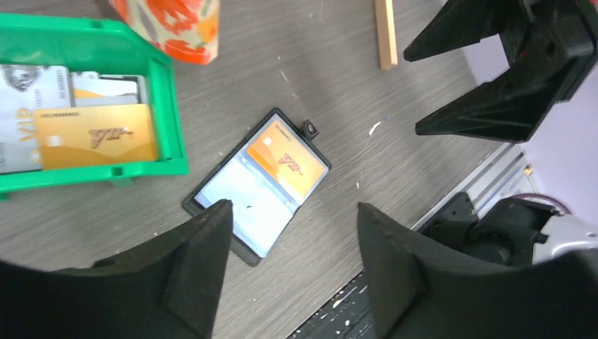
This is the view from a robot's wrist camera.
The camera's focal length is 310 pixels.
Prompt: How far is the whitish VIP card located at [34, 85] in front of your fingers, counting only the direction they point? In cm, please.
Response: 12.8

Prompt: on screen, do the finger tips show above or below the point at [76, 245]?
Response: above

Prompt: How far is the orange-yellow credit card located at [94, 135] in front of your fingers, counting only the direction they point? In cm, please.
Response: 10.7

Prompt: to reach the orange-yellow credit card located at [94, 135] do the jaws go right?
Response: no

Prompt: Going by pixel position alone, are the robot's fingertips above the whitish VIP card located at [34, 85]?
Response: no

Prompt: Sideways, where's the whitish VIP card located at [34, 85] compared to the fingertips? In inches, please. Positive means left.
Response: 8.3

